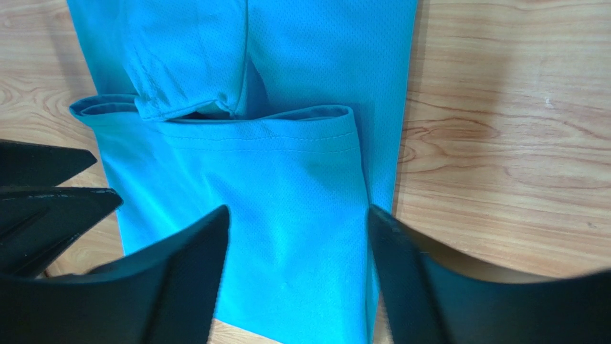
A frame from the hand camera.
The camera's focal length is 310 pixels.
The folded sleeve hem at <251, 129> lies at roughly 16.0 cm from the camera.
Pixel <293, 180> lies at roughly 16.6 cm from the camera.
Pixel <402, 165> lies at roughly 16.2 cm from the camera.
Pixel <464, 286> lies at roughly 5.9 cm from the camera.
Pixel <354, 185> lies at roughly 16.0 cm from the camera.
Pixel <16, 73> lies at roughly 28.1 cm from the camera.
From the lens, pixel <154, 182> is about 22.6 cm away.
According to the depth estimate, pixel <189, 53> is 15.6 cm from the camera.
